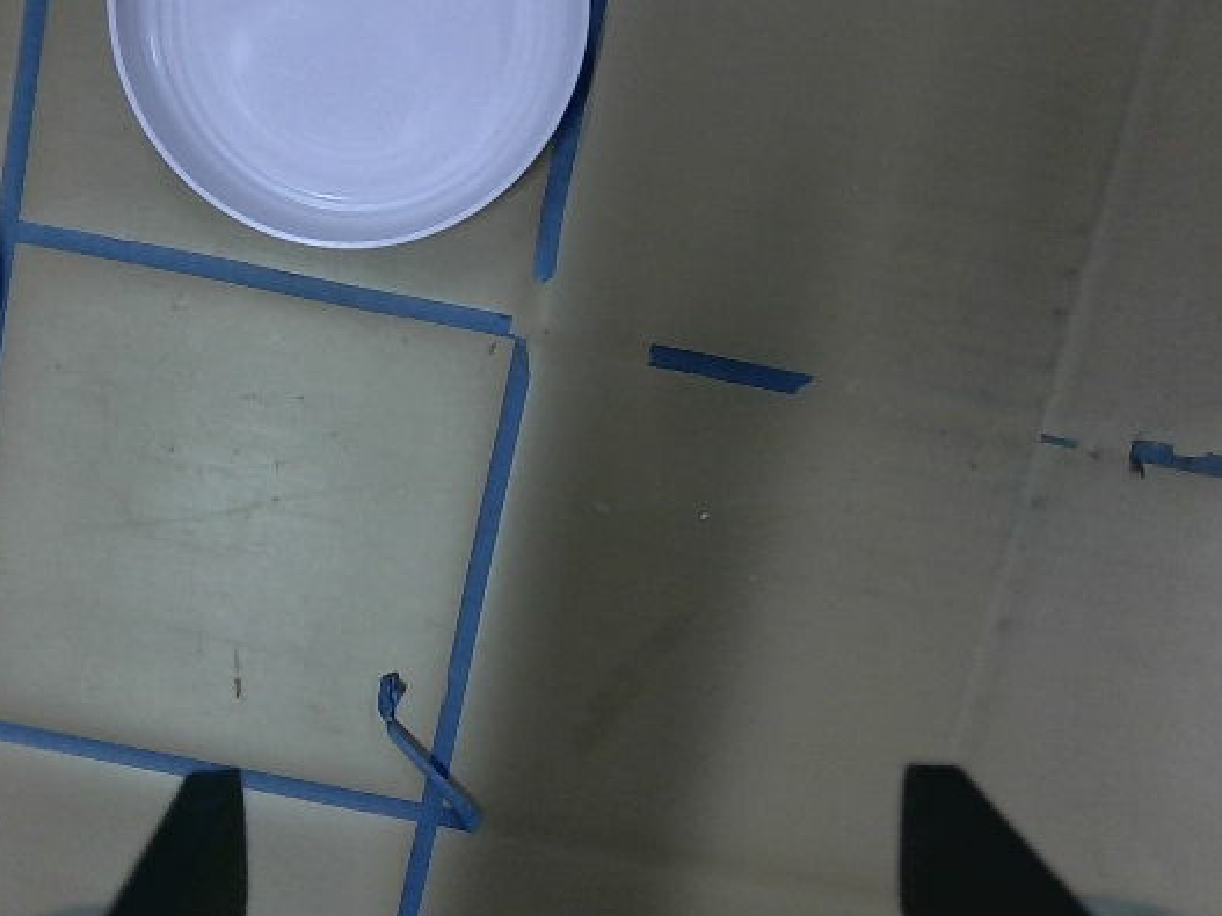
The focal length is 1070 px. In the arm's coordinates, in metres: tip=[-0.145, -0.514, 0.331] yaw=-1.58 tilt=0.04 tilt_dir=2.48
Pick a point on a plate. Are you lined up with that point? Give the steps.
Plate: at (346, 12)
Where the gripper would land: (539, 420)
Offset right in the picture: about -0.083 m
Offset up in the picture: about 0.179 m
Picture right, in the arm's axes = (cos(yaw), sin(yaw)) = (cos(-1.58), sin(-1.58)) = (-0.009, -1.000)
Picture up, in the arm's axes = (-sin(yaw), cos(yaw)) = (1.000, -0.009)
Move = offset right * picture right + offset up * picture up = -0.083 * (-0.009, -1.000) + 0.179 * (1.000, -0.009) = (0.180, 0.081) m
Target = tip + move = (-0.145, -0.514) + (0.180, 0.081) = (0.035, -0.433) m
Distance to move = sqrt(0.180^2 + 0.081^2) = 0.197 m
Lined up (within 0.02 m)? 0.197 >= 0.02, so no
